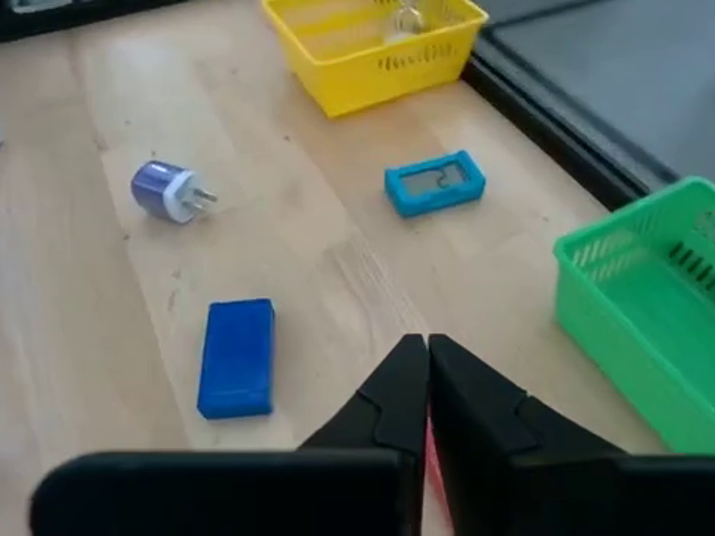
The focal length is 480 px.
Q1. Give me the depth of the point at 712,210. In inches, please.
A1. Depth: 10.2 in.

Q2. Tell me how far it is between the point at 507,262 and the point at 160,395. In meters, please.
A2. I get 0.216 m.

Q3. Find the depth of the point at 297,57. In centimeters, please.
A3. It's 37.3 cm away.

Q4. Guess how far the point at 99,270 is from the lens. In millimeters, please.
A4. Around 308 mm.

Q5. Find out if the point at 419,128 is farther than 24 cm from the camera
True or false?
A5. true

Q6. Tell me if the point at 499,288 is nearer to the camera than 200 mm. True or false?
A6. false

